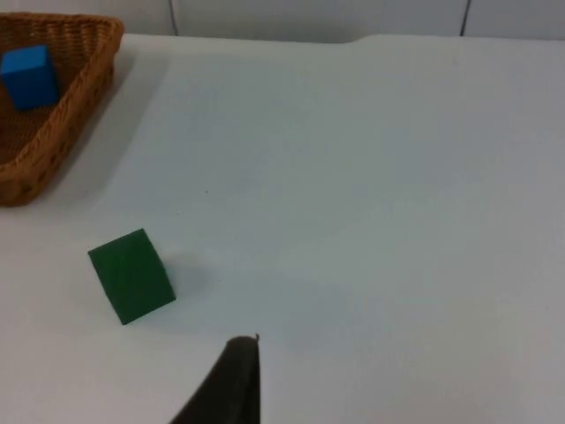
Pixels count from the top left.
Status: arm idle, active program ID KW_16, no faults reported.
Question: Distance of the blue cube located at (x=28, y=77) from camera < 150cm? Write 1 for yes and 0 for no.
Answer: 1

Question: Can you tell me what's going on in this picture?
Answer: A green block sits on a pale tabletop, with a blue block in a brown woven basket at the upper left and a dark gripper part poking in at the bottom.

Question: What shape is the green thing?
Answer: A cube-like block.

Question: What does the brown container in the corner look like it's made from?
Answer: It seems to be made of a woven material such as wicker.

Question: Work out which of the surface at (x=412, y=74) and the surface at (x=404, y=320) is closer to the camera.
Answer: the surface at (x=404, y=320)

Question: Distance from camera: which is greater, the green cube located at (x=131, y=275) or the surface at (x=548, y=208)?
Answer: the surface at (x=548, y=208)

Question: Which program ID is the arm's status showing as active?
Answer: The active program ID is KW_16.

